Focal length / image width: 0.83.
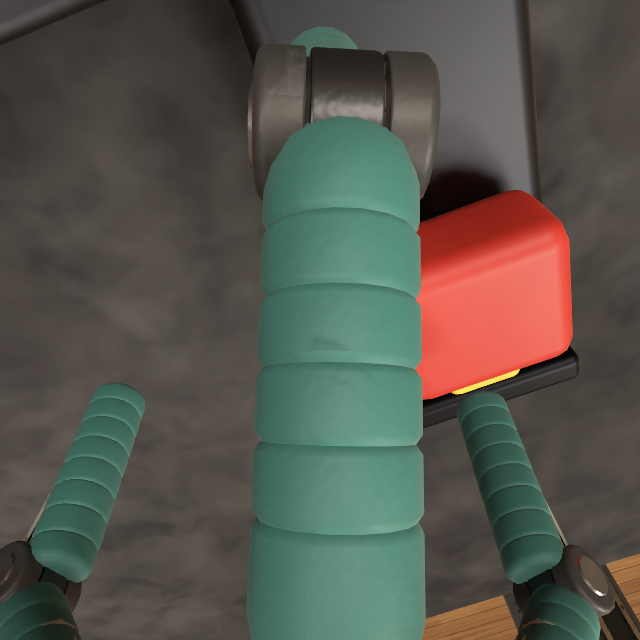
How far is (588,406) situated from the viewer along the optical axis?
0.319 metres

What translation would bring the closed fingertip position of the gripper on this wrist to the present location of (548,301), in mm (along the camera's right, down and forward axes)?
(72, -6, 31)

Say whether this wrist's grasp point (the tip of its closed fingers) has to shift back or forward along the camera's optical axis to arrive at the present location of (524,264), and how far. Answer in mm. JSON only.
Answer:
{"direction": "forward", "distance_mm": 22}

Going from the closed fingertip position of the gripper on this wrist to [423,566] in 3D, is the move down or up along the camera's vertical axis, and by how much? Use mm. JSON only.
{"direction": "down", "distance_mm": 19}

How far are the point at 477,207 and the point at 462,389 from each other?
68 mm

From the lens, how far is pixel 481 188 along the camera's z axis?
0.179 m

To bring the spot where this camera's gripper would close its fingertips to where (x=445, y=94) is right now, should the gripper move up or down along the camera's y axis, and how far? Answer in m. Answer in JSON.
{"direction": "up", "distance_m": 0.067}

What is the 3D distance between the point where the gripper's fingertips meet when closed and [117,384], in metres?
0.054

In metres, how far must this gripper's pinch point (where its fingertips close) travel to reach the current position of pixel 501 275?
0.061

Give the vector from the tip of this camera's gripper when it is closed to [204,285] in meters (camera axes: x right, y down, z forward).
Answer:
(-0.047, -0.015, 0.099)

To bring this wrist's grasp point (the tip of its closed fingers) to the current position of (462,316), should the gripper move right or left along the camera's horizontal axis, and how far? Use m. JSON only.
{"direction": "right", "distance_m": 0.046}

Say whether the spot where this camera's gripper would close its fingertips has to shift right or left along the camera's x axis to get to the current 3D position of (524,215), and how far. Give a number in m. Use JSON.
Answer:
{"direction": "right", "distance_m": 0.063}

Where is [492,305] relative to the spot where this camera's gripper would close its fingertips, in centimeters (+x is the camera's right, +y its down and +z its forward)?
(5.5, -0.4, 2.9)

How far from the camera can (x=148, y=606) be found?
0.385m

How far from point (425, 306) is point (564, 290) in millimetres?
44

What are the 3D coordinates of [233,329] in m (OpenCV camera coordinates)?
(-0.040, 0.004, 0.247)

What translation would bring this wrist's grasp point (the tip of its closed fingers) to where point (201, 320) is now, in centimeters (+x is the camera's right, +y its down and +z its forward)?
(-5.1, 0.0, 11.0)

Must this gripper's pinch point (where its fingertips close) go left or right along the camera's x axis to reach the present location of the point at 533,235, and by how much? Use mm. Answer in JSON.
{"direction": "right", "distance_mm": 63}

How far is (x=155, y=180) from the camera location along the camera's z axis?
20.0 centimetres

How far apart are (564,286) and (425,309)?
0.142 ft
